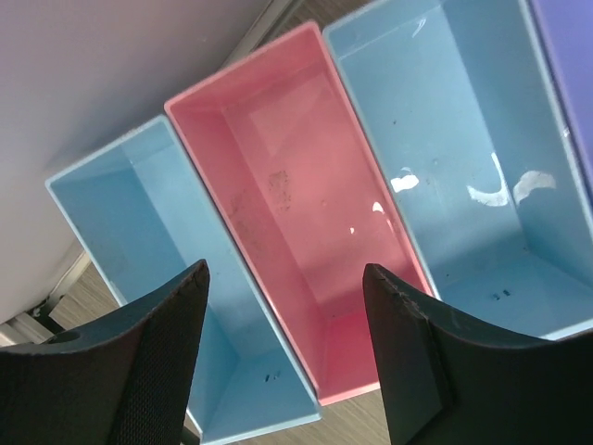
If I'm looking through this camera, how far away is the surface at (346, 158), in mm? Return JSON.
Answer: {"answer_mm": 228}
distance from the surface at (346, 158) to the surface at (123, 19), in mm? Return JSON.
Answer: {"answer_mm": 137}
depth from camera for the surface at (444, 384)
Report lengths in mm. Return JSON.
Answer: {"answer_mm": 74}
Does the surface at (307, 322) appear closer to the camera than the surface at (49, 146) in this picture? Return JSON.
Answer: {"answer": false}
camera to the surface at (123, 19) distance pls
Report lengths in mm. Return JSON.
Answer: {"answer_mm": 141}
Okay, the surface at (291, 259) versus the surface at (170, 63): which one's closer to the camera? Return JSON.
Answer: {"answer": "surface at (170, 63)"}
